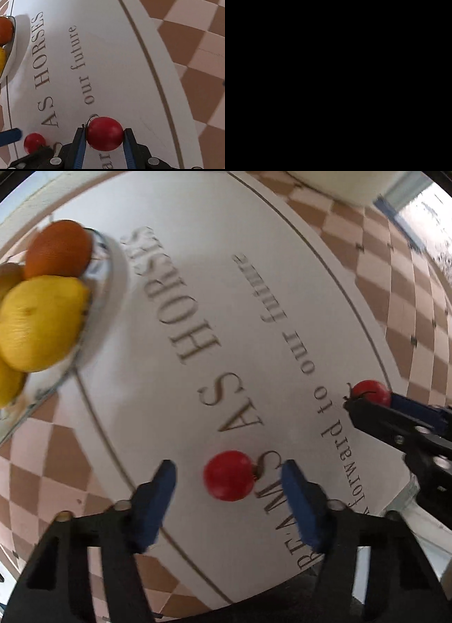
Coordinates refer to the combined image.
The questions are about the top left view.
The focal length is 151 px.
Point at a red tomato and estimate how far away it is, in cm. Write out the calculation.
Location: (104, 133)
Edges: (105, 116), (105, 151)
Size in pixels = 151 - 116 = 35 px
Real size ≈ 2.8 cm
Distance from the camera = focal length * real size / size in pixels = 151 * 2.8 / 35 = 12.1 cm
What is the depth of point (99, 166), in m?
0.150
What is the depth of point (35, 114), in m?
0.191
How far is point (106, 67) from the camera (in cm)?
16.3
